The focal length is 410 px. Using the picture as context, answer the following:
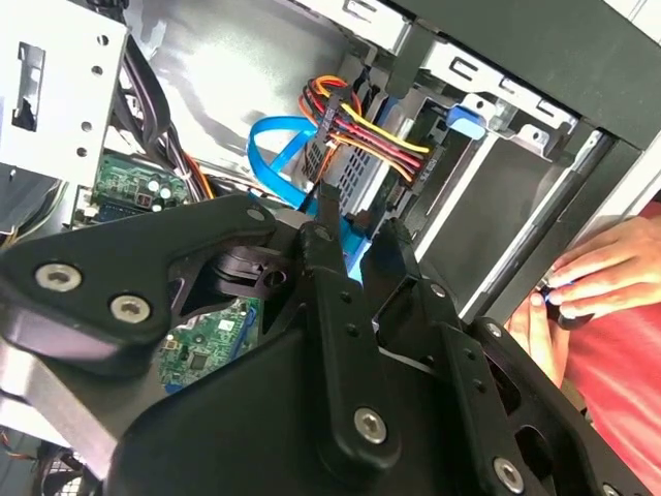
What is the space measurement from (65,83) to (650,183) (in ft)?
1.753

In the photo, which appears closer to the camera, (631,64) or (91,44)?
(91,44)

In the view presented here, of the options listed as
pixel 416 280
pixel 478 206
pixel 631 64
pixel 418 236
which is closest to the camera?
pixel 416 280

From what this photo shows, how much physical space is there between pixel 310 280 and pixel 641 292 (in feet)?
1.468

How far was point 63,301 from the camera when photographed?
6.3 centimetres

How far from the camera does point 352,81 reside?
277 mm

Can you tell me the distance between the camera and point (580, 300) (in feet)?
1.421

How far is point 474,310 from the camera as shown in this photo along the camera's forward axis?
0.230 meters

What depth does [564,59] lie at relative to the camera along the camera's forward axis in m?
0.158

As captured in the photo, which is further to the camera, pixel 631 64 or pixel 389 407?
pixel 631 64

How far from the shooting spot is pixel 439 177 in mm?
198

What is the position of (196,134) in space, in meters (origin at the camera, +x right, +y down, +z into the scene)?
(-0.101, -0.085, 0.313)

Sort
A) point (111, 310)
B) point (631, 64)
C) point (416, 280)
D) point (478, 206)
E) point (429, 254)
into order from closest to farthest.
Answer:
point (111, 310) → point (416, 280) → point (631, 64) → point (478, 206) → point (429, 254)

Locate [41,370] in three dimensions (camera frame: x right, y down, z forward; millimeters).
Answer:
(-45, 20, 64)

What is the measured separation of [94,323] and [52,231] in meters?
0.317

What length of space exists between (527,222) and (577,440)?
0.459 feet

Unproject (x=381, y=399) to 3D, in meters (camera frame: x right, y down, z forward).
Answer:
(0.009, 0.027, 0.071)

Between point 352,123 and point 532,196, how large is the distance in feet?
0.375

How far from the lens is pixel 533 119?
0.186 m

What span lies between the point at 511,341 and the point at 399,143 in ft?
0.321

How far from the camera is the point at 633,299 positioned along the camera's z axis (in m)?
0.410

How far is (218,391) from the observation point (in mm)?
67

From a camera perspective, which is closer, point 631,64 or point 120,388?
point 120,388
